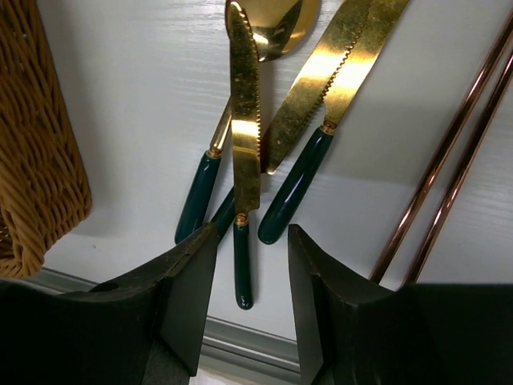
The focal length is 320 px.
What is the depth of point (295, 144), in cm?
17.1
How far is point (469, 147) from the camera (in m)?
0.145
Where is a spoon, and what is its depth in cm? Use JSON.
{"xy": [282, 23], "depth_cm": 14.2}
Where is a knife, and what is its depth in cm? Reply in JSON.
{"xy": [244, 83], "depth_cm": 15.0}
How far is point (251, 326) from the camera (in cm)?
25.2
